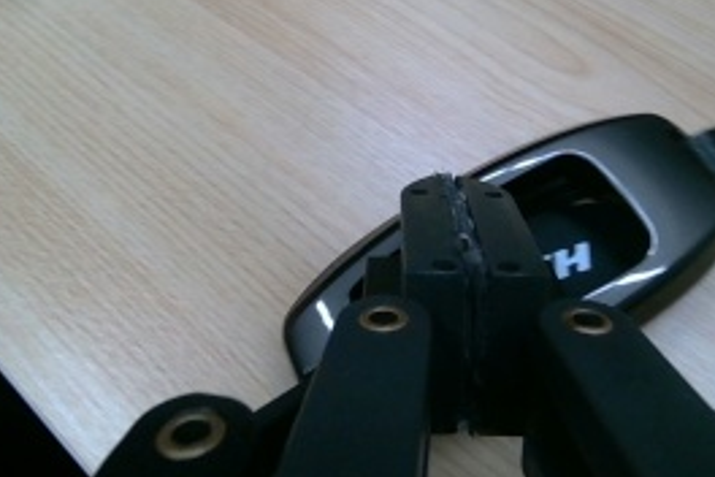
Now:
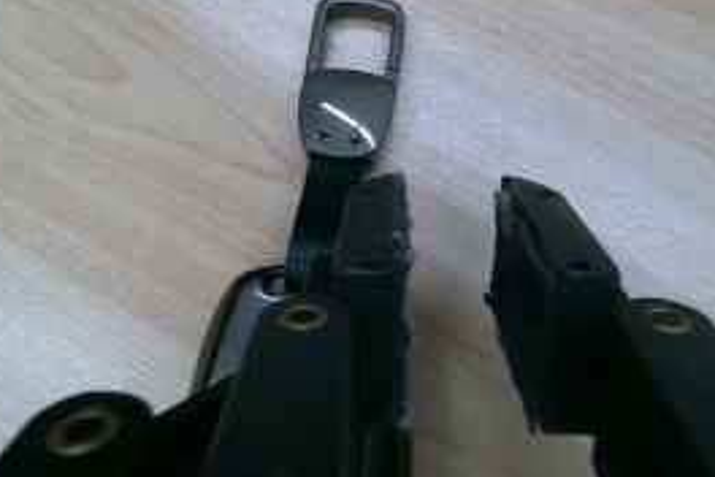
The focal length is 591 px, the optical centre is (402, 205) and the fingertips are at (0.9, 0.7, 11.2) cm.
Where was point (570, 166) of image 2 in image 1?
out of view
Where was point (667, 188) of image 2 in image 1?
out of view
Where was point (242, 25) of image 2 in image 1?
[699, 44]
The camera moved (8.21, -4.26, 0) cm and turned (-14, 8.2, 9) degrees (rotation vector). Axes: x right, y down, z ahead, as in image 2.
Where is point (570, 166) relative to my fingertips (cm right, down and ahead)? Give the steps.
Match in image 1: out of view, so can't triangulate
Depth by eye ≈ 13.4 cm
Right of the camera = (x - centre x) · depth / focal length = (570 - 402) · 13.4 / 591 = 3.8 cm
Down from the camera = (y - centre y) · depth / focal length = (166 - 205) · 13.4 / 591 = -0.9 cm
Offset = (right, down, depth) - fingertips = (3.8, -0.9, 13.4) - (0.9, 0.7, 11.2) = (2.9, -1.6, 2.2) cm
Between the fingers? no
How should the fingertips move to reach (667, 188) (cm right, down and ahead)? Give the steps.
Match in image 1: out of view, so can't triangulate
Depth by eye ≈ 13.4 cm
Right of the camera = (x - centre x) · depth / focal length = (667 - 402) · 13.4 / 591 = 6.0 cm
Down from the camera = (y - centre y) · depth / focal length = (188 - 205) · 13.4 / 591 = -0.4 cm
Offset = (right, down, depth) - fingertips = (6.0, -0.4, 13.4) - (0.9, 0.7, 11.2) = (5.1, -1.1, 2.2) cm
Between the fingers? no
